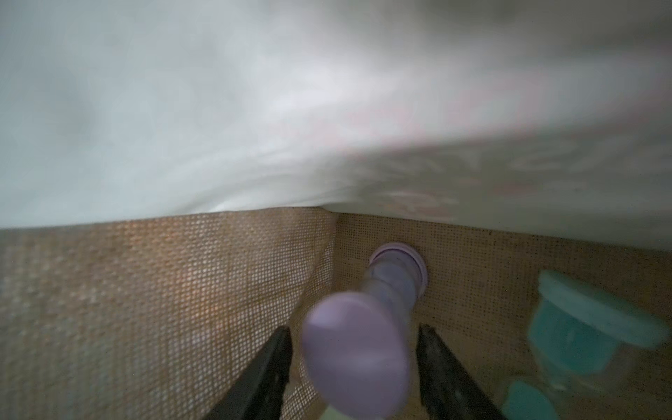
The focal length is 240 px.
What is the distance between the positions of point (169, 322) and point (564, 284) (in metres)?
0.17

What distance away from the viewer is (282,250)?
0.448 ft

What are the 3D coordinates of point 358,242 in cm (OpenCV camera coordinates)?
(1.4, 2.7, 18.8)

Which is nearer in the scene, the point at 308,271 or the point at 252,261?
the point at 252,261

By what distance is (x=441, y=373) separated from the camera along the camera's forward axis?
76 millimetres

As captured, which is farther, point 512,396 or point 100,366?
point 512,396

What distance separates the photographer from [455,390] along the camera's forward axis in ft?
0.22

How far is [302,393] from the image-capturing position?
15.2 cm

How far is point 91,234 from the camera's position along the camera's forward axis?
0.06 m

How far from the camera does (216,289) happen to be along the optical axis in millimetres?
103

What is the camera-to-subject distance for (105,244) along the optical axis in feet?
0.22

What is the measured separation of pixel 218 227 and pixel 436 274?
0.14 meters

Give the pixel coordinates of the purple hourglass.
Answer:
[394,280]

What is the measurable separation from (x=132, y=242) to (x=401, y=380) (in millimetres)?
95

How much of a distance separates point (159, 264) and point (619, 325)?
6.88 inches

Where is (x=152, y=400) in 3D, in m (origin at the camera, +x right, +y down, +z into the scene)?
(-0.069, 0.066, 0.085)

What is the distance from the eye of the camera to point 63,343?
64 mm

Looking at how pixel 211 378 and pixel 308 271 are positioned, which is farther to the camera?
pixel 308 271
